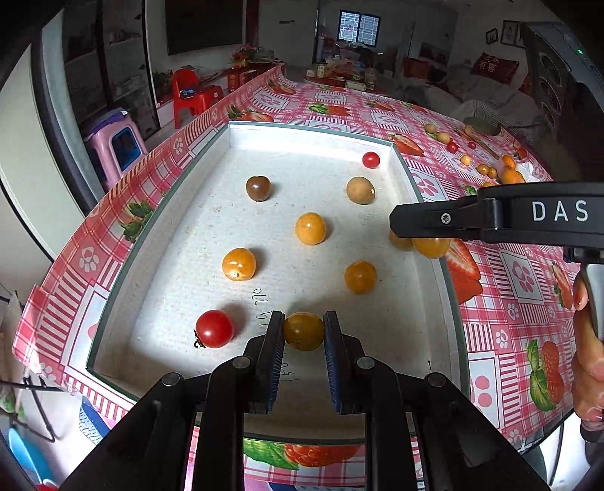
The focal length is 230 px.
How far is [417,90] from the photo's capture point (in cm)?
208.3

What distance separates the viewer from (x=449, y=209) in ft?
0.295

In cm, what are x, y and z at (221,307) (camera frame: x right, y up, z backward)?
(-5.2, -3.1, -14.0)

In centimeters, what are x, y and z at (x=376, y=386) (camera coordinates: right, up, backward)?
(2.3, -4.1, -6.4)

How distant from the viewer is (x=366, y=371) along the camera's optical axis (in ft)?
0.235

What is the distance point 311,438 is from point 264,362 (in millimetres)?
57

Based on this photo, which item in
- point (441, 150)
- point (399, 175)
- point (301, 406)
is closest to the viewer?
point (301, 406)

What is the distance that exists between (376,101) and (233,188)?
20.50 inches

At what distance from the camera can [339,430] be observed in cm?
10.0

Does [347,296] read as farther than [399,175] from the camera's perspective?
No

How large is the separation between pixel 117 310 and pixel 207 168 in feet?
0.553

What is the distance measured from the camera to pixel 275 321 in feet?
0.354

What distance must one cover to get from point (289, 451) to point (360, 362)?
0.076 meters

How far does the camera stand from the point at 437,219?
96mm

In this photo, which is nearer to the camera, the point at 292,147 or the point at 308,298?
the point at 308,298

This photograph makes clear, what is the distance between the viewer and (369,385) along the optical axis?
66mm

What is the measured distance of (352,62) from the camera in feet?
4.867

